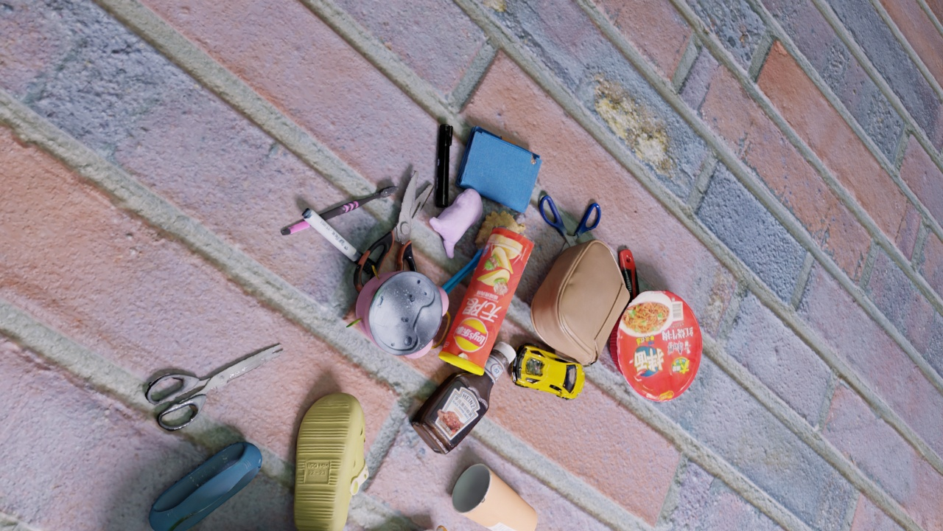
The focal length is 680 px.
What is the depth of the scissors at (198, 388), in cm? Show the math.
Edge pixels: (153, 404), (281, 345)
Actual size across the view ≈ 18.1 cm
Size in the image = √((281 - 153)² + (404 - 345)²) = 141 px
Distance = focal length × actual size / size in the image = 680 × 18.1 / 141 = 87.3 cm
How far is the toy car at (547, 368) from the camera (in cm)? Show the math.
Edge pixels: (514, 361), (583, 387)
Actual size across the view ≈ 12.2 cm
Size in the image = √((583 - 514)² + (387 - 361)²) = 74 px
Distance = focal length × actual size / size in the image = 680 × 12.2 / 74 = 112.1 cm
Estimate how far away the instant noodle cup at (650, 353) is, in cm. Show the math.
Edge pixels: (656, 291), (656, 401)
Actual size across the view ≈ 19.5 cm
Size in the image = 401 - 291 = 110 px
Distance = focal length × actual size / size in the image = 680 × 19.5 / 110 = 120.5 cm
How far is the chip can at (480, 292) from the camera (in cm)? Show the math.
Edge pixels: (515, 232), (459, 367)
Actual size across the view ≈ 21.8 cm
Size in the image = √((515 - 459)² + (367 - 232)²) = 146 px
Distance = focal length × actual size / size in the image = 680 × 21.8 / 146 = 101.5 cm
